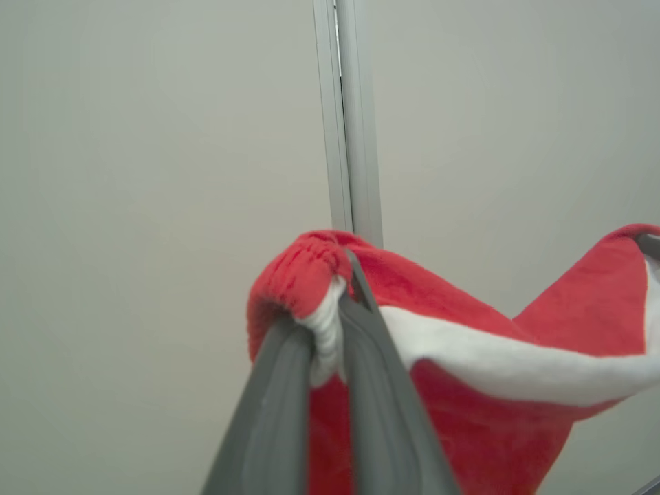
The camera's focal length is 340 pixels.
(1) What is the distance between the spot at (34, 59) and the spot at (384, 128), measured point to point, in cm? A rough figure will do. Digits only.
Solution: 37
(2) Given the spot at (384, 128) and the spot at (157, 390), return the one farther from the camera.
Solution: spot at (384, 128)
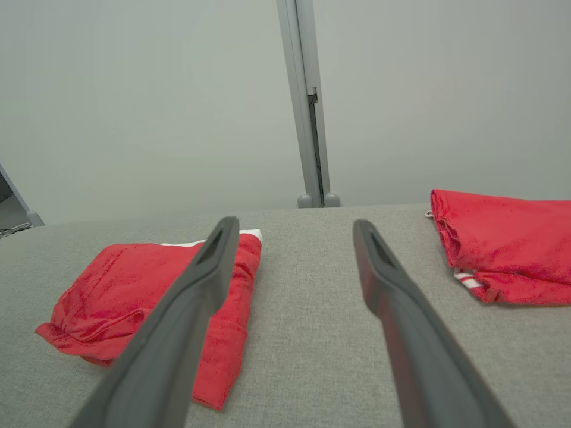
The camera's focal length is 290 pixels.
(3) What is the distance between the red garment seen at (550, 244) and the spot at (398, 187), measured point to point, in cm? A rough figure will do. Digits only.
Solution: 45
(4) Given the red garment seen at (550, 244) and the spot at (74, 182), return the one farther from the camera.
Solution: spot at (74, 182)
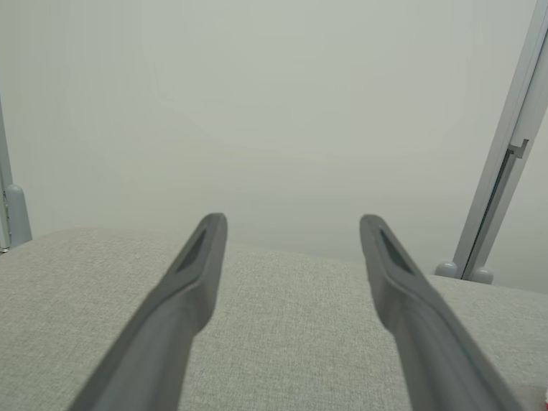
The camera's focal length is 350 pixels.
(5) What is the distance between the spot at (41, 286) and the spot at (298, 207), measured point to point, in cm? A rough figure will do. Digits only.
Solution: 47
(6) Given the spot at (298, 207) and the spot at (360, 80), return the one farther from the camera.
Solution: spot at (298, 207)
